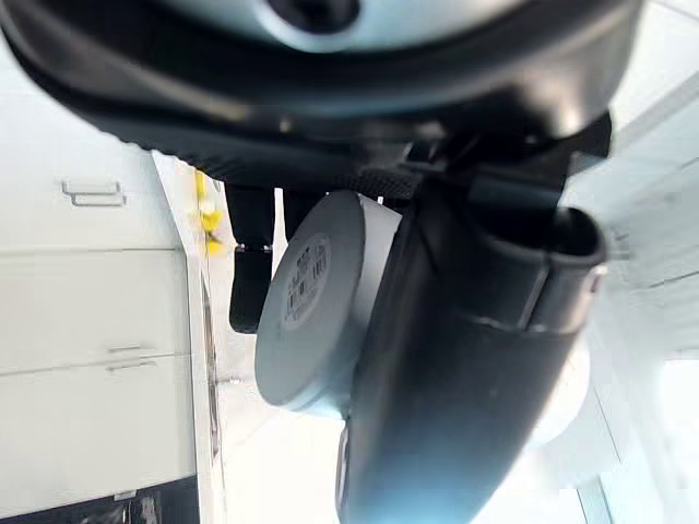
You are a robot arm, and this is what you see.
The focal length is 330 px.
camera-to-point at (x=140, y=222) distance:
45.3in
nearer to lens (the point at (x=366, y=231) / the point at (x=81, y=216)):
the point at (x=366, y=231)
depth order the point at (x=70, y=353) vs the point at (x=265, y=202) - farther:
the point at (x=70, y=353)
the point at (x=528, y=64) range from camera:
1.7in
